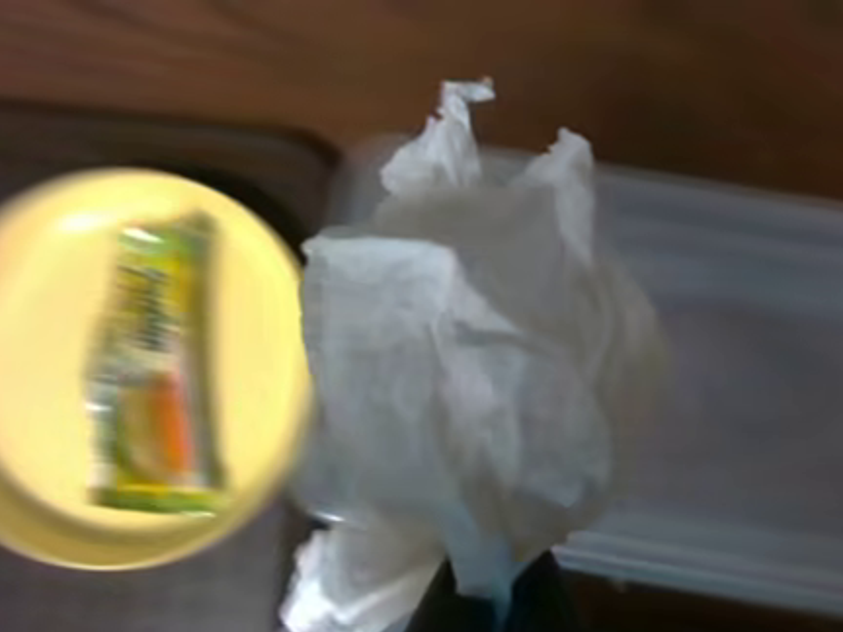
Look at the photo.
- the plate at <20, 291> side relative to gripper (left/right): left
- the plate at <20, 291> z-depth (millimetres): 311
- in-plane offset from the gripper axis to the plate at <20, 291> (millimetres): left 232, then down 32
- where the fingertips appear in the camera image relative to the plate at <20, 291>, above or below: below
